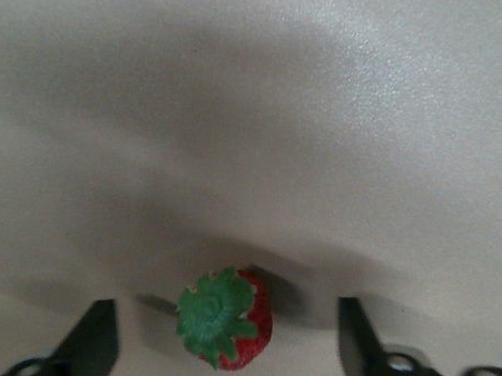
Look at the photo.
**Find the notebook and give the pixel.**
I can't tell, because I don't see any notebook.

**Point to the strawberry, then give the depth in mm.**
x=227, y=319, 133 millimeters

